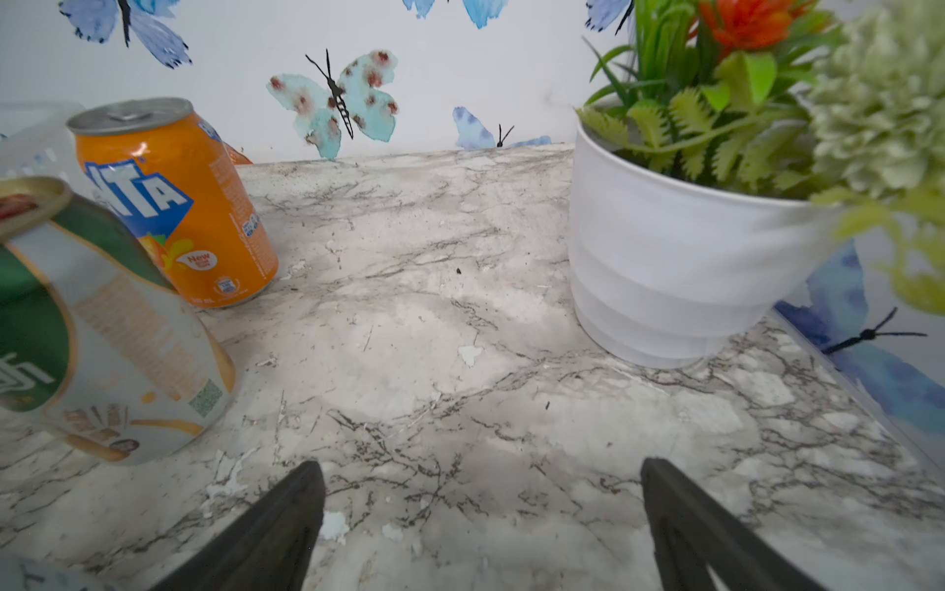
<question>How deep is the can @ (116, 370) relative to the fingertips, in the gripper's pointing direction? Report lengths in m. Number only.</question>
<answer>0.040</answer>
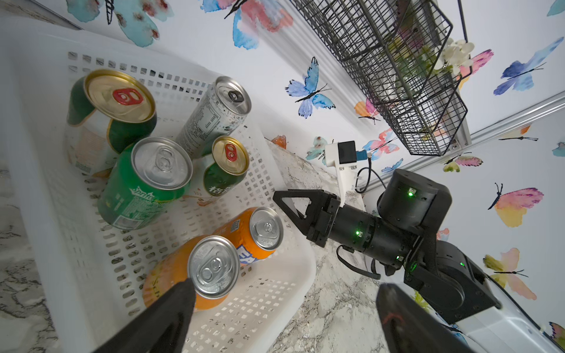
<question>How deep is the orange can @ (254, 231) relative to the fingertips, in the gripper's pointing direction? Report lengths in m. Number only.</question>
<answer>0.119</answer>
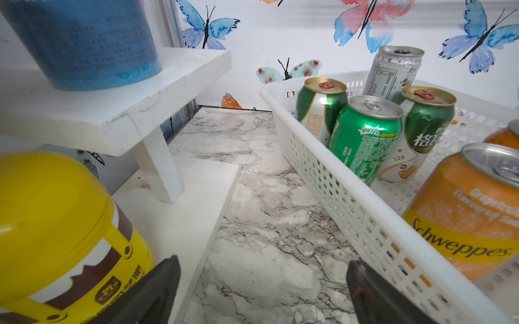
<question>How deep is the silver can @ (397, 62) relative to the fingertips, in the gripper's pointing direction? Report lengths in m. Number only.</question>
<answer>0.200</answer>
